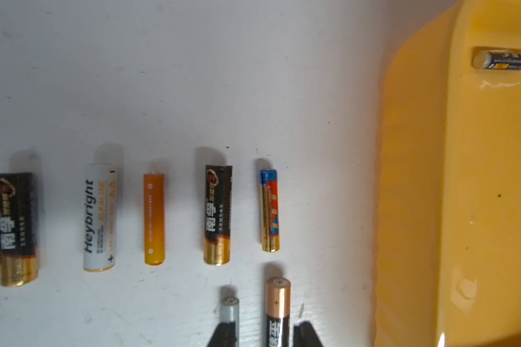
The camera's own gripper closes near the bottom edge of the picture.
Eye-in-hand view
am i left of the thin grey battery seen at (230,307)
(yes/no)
No.
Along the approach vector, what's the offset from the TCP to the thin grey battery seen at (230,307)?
4.4 cm.
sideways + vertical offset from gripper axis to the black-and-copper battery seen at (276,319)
Right 0.5 cm, down 5.0 cm.
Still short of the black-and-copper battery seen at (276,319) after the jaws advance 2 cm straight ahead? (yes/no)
Yes.
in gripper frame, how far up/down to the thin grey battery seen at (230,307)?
Down 4.2 cm.
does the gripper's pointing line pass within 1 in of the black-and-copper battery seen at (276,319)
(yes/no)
No.
